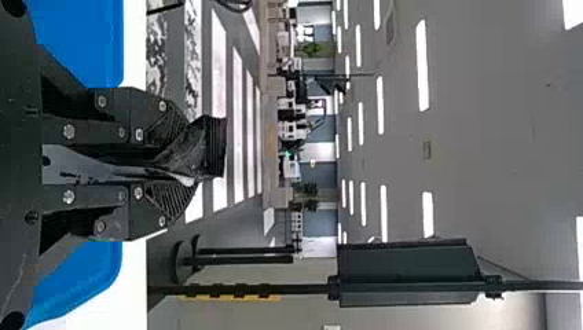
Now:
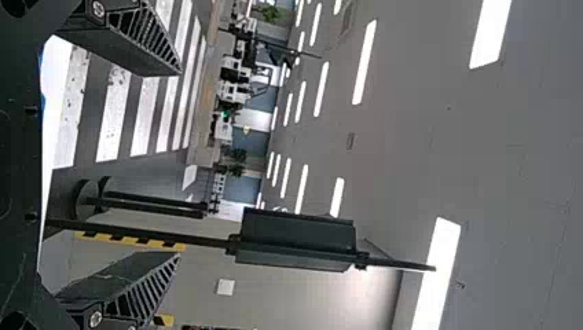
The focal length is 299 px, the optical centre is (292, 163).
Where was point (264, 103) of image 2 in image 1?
[325, 134]
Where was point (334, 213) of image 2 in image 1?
[430, 232]
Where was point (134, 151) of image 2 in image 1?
[216, 206]
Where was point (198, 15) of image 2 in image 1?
[249, 69]
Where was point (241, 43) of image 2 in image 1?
[291, 83]
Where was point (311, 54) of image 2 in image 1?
[361, 73]
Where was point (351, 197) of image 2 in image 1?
[444, 211]
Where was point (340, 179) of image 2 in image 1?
[426, 193]
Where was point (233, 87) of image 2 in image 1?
[292, 125]
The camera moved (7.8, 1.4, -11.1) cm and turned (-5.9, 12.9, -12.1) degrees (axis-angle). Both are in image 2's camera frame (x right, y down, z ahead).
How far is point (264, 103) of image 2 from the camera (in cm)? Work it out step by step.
In image 1: (325, 134)
Lens distortion: small
Without the rotation = (325, 134) rotated by (5.9, -12.9, 12.1) degrees = (267, 103)
Shift in x = 267 - 264 = 3 px, too small to triangulate
Depth ≈ 977.1 cm
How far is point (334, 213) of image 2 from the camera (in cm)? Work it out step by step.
In image 1: (430, 232)
Lens distortion: small
Without the rotation = (430, 232) rotated by (5.9, -12.9, 12.1) degrees = (341, 215)
Shift in x = 341 - 334 = 7 px, too small to triangulate
Depth ≈ 442.9 cm
